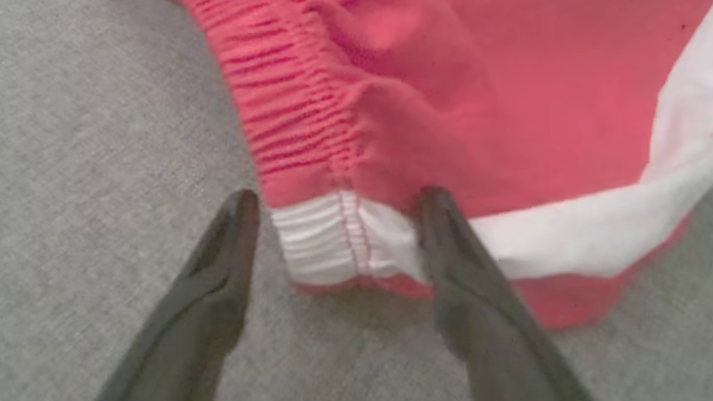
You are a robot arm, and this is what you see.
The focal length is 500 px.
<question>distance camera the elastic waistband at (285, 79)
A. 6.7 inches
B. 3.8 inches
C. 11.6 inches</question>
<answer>B</answer>
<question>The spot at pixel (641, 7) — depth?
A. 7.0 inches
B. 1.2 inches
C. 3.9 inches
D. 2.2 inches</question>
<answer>A</answer>
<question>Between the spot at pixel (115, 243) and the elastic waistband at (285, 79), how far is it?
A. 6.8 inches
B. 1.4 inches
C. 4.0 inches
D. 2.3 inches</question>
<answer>D</answer>
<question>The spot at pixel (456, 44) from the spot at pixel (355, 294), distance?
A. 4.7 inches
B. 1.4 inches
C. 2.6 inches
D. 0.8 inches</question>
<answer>C</answer>
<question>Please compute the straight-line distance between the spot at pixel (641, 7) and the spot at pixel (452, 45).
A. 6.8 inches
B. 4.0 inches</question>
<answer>B</answer>
